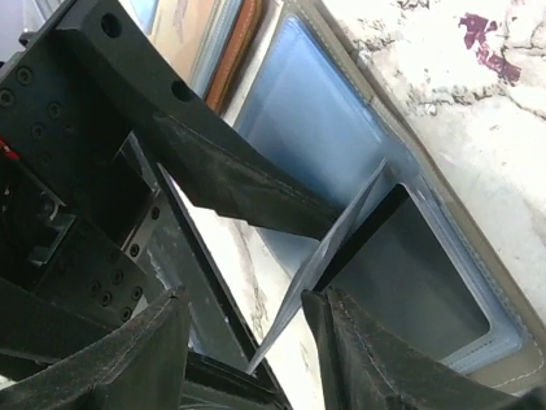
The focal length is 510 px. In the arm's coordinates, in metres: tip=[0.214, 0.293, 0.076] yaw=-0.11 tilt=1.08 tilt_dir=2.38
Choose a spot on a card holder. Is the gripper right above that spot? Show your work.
Card holder: at (313, 116)
Going straight down, the gripper lands at: (406, 254)
Gap right in the image ≈ -0.040 m
Gap up in the image ≈ 0.047 m
Image right, in the arm's axes = (cos(yaw), sin(yaw)) = (cos(-0.11), sin(-0.11)) = (0.994, -0.110)
Image up, in the arm's axes = (-sin(yaw), cos(yaw)) = (0.110, 0.994)
Move = gap right · image right + gap up · image up = -0.040 · (0.994, -0.110) + 0.047 · (0.110, 0.994) = (-0.035, 0.051) m
Goal = tip + move = (0.214, 0.293) + (-0.035, 0.051) = (0.179, 0.344) m
Length of the move = √((-0.035)² + 0.051²) = 0.062 m
Lined up (within 0.02 m)? 0.062 ≥ 0.02, so no
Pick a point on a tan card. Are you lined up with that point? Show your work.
Tan card: at (186, 7)
Going straight down, the gripper lands at: (406, 254)
Gap right in the image ≈ -0.139 m
Gap up in the image ≈ 0.096 m
Image right, in the arm's axes = (cos(yaw), sin(yaw)) = (cos(-0.11), sin(-0.11)) = (0.994, -0.110)
Image up, in the arm's axes = (-sin(yaw), cos(yaw)) = (0.110, 0.994)
Move = gap right · image right + gap up · image up = -0.139 · (0.994, -0.110) + 0.096 · (0.110, 0.994) = (-0.128, 0.111) m
Goal = tip + move = (0.214, 0.293) + (-0.128, 0.111) = (0.086, 0.404) m
Length of the move = √((-0.128)² + 0.111²) = 0.169 m
Lined up (within 0.02 m)? 0.169 ≥ 0.02, so no
